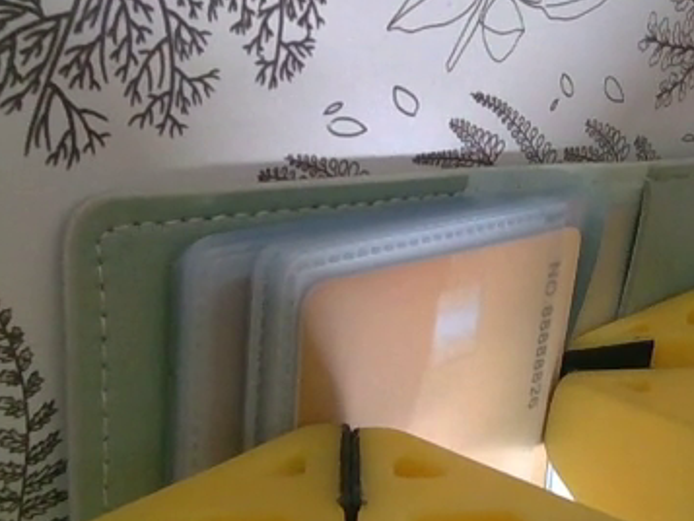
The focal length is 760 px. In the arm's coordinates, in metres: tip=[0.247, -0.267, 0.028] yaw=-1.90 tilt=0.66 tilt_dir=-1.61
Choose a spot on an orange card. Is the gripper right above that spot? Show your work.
Orange card: at (436, 341)
Where the gripper would land: (284, 410)
Error right in the image ≈ 0.017 m
Error up in the image ≈ 0.010 m
Image right, in the arm's axes = (cos(yaw), sin(yaw)) = (cos(-1.90), sin(-1.90)) = (-0.323, -0.946)
Image up, in the arm's axes = (-sin(yaw), cos(yaw)) = (0.946, -0.323)
Move = error right × image right + error up × image up = 0.017 × (-0.323, -0.946) + 0.010 × (0.946, -0.323) = (0.004, -0.019) m
New position = tip + move = (0.247, -0.267) + (0.004, -0.019) = (0.251, -0.286) m
Distance to move = √(0.004² + (-0.019)²) = 0.019 m
Lined up (within 0.02 m)? 0.019 < 0.02, so yes
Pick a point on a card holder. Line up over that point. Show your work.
Card holder: at (115, 341)
Where the gripper would land: (284, 410)
Error right in the image ≈ -0.023 m
Error up in the image ≈ 0.018 m
Image right, in the arm's axes = (cos(yaw), sin(yaw)) = (cos(-1.90), sin(-1.90)) = (-0.323, -0.946)
Image up, in the arm's axes = (-sin(yaw), cos(yaw)) = (0.946, -0.323)
Move = error right × image right + error up × image up = -0.023 × (-0.323, -0.946) + 0.018 × (0.946, -0.323) = (0.024, 0.016) m
New position = tip + move = (0.247, -0.267) + (0.024, 0.016) = (0.271, -0.251) m
Distance to move = √(0.024² + 0.016²) = 0.029 m
Lined up already (within 0.02 m)? 0.029 ≥ 0.02, so no
